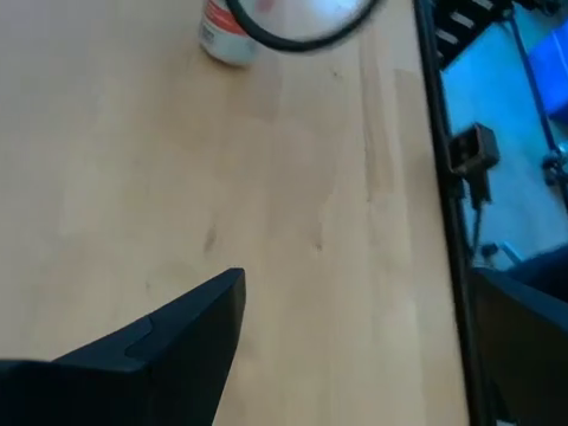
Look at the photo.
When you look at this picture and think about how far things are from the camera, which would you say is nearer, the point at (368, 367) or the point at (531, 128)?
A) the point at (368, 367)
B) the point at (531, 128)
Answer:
A
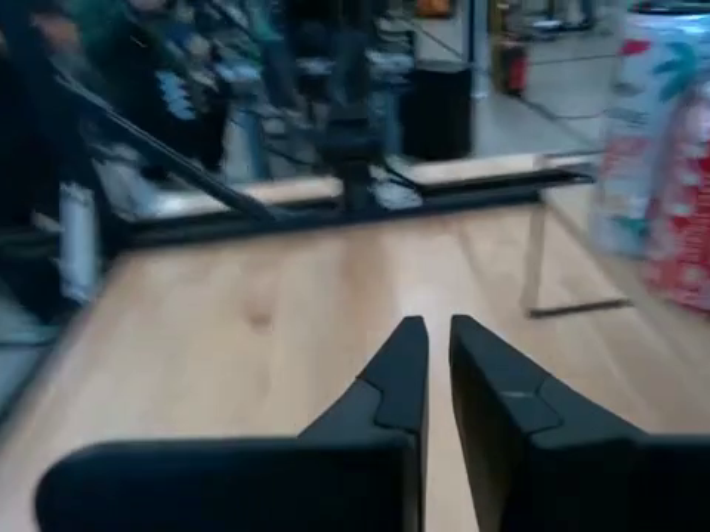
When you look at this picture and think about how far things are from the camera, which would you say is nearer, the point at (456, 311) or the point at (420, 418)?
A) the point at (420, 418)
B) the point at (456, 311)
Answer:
A
